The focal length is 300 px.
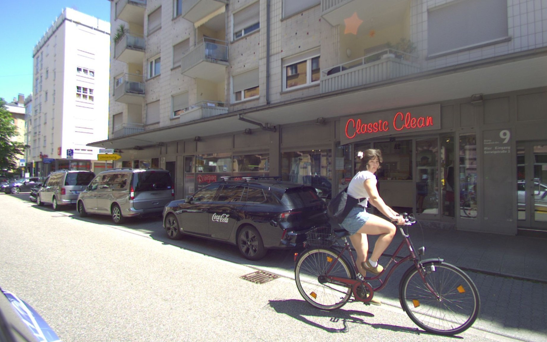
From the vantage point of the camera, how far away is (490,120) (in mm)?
7435

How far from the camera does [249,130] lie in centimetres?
1287

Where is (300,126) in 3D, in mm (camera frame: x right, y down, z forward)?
(989, -1628, 11210)

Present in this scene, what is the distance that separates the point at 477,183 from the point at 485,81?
2.52 m

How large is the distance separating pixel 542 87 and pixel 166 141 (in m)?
15.9

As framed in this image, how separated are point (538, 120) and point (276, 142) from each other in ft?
25.1

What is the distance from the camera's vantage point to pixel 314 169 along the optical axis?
11.0 m

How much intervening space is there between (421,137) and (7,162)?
5727cm

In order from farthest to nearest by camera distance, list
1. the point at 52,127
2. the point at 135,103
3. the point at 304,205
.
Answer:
the point at 52,127
the point at 135,103
the point at 304,205

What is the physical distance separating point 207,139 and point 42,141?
3361 centimetres

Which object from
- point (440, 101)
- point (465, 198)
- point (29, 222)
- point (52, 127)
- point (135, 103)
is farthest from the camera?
point (52, 127)

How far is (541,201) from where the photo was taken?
7205 millimetres

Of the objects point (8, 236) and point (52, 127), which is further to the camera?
point (52, 127)

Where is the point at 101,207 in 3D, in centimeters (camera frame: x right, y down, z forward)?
(-605, 124, 1031)

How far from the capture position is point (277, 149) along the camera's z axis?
11719mm

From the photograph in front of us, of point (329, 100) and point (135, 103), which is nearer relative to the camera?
point (329, 100)

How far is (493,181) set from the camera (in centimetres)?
740

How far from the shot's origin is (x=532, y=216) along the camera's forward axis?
6967 millimetres

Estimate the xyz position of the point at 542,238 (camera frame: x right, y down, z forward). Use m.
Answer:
(5.96, 1.46, 6.76)

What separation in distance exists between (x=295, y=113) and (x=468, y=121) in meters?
4.87

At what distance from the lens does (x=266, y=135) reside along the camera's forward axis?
12263 mm

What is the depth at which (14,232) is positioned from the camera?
7921mm

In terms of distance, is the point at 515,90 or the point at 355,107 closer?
the point at 515,90
